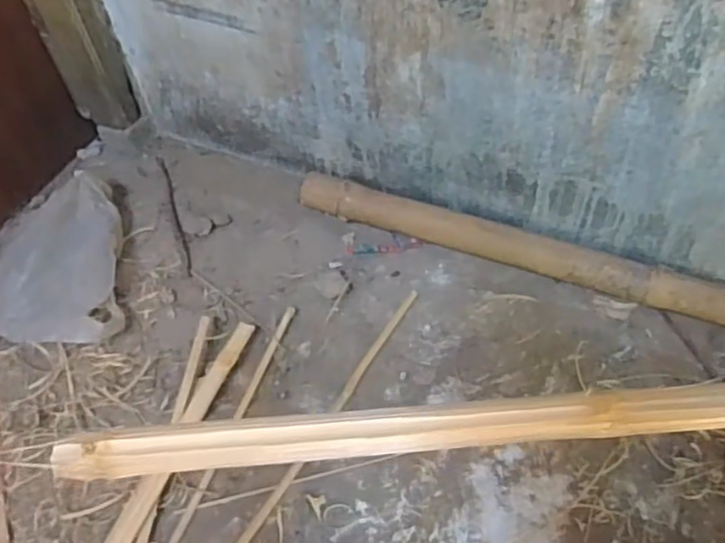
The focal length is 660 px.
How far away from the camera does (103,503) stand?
902mm

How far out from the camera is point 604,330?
3.278 feet

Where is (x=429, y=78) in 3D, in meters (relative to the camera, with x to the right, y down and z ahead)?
(0.101, -0.287, 0.970)

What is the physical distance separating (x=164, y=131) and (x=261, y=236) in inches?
14.18

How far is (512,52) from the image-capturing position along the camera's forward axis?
0.877m

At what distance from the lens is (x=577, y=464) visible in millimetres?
858

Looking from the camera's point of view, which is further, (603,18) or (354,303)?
(354,303)

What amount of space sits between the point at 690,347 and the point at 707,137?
0.326 meters

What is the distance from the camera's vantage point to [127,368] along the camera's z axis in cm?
101.7

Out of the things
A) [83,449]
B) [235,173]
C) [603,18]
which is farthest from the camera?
[235,173]

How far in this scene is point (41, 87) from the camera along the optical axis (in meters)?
1.201

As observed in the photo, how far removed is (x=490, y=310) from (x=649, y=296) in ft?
0.822

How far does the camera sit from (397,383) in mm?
973

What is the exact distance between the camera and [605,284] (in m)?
1.005

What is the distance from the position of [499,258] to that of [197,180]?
0.589 metres

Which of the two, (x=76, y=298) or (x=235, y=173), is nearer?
(x=76, y=298)

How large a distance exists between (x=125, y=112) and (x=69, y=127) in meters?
0.108

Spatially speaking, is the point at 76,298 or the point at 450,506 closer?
the point at 450,506

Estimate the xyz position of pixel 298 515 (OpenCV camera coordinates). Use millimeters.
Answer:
(-81, 317, 863)

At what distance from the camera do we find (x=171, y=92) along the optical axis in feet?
4.121

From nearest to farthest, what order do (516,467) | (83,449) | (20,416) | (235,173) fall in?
1. (83,449)
2. (516,467)
3. (20,416)
4. (235,173)

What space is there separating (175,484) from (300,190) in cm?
52.6

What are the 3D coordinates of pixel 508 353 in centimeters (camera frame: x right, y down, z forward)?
(22.3, 12.6, 98.0)
